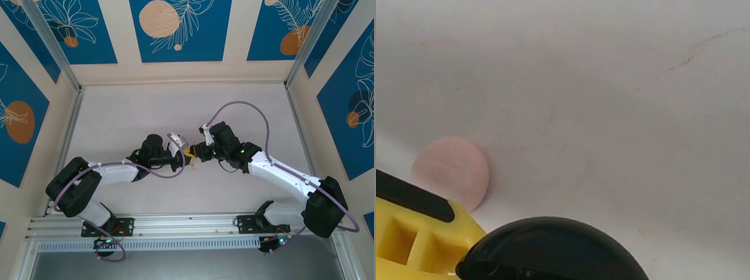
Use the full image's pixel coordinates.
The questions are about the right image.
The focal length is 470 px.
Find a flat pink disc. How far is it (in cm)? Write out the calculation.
Position in the image: (451, 171)
Endpoints: (420, 150), (489, 186)
Apparent size = sqrt((489 - 420)**2 + (186 - 150)**2) = 78 px
True size ~ 4.8 cm
Depth = focal length * true size / apparent size = 470 * 4.8 / 78 = 28.9 cm
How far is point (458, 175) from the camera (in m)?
0.267
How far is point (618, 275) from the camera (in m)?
0.103
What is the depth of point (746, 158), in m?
0.234
